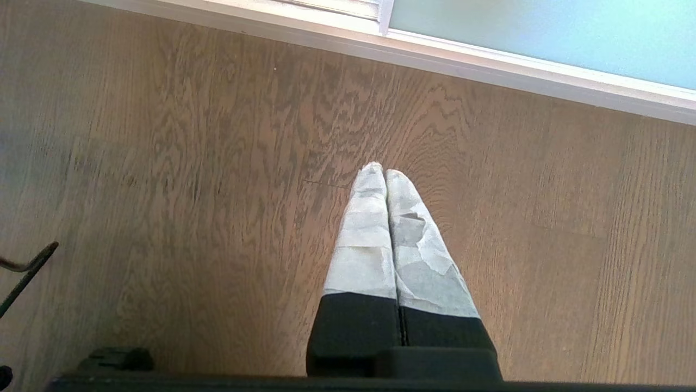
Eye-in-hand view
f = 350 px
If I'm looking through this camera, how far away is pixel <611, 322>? 619 millimeters
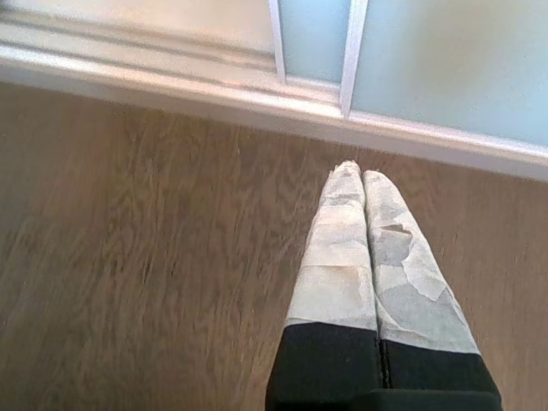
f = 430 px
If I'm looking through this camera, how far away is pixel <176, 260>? 707 millimeters
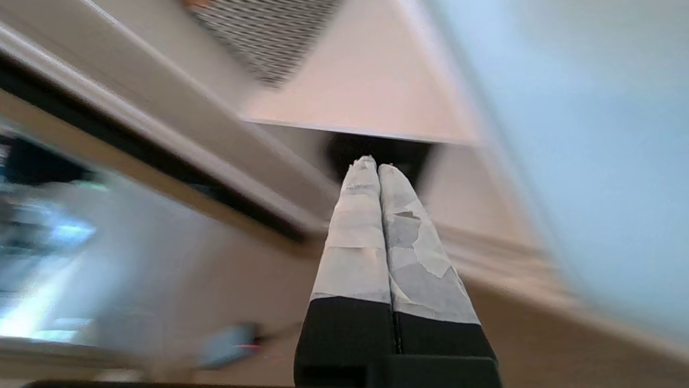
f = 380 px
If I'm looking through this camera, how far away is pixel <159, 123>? 769 millimeters
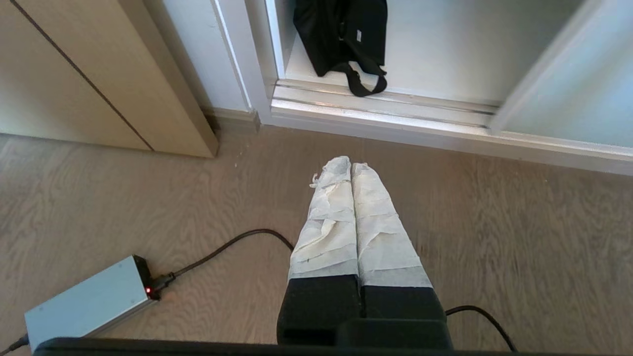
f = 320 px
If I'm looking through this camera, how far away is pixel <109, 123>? 695 millimeters
